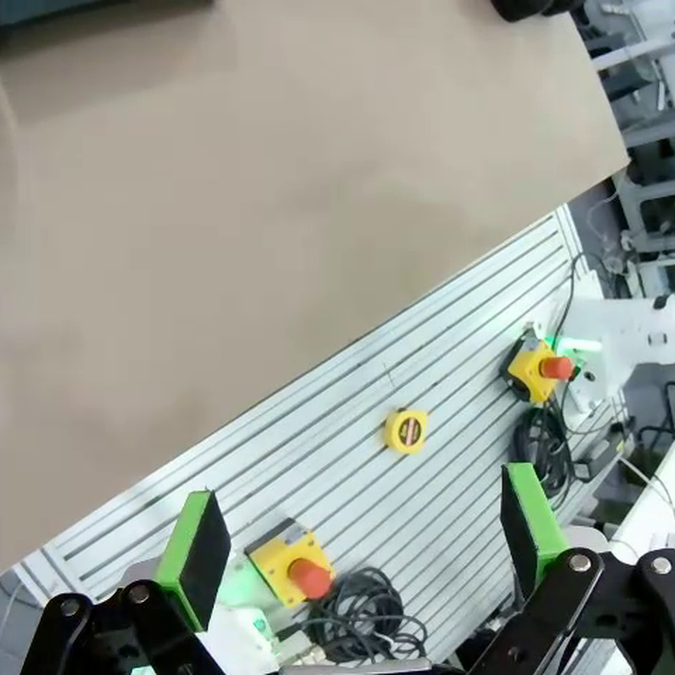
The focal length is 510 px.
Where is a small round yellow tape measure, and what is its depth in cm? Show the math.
Location: (407, 425)
Endpoints: (406, 409), (406, 453)
Size in the image = 453 - 409 = 44 px
Real size ≈ 6.0 cm
Distance = focal length · real size / size in the image = 510 · 6.0 / 44 = 69.5 cm
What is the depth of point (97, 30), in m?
0.35
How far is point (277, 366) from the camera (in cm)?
45.7
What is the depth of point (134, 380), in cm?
38.7
